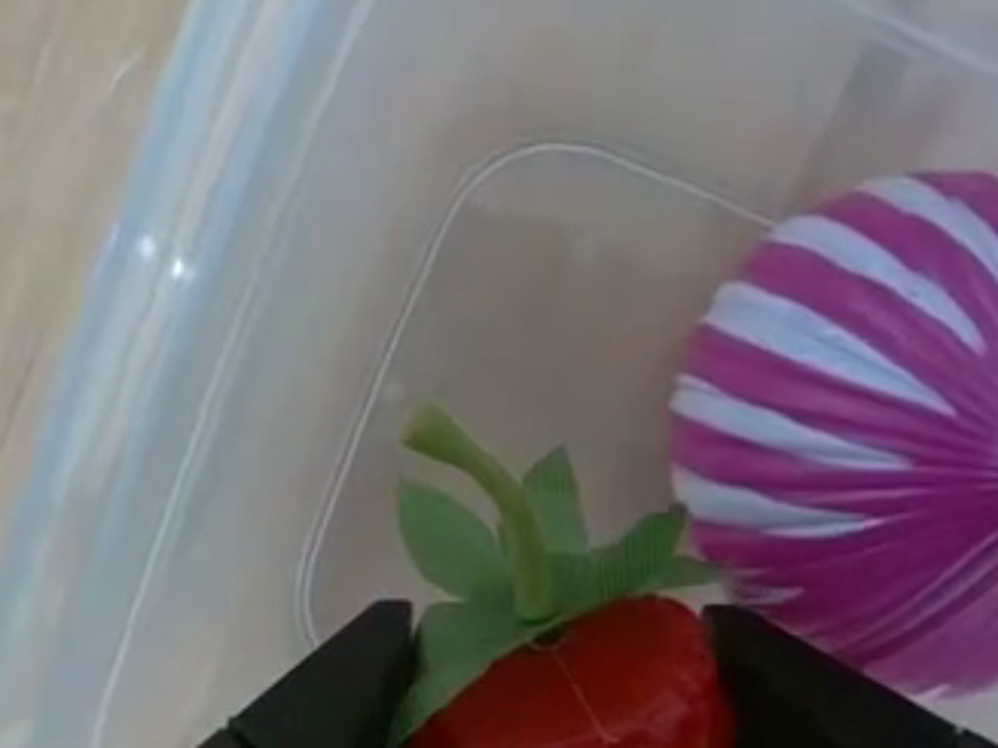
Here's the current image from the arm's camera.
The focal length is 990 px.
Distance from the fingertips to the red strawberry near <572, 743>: 0.025 metres.
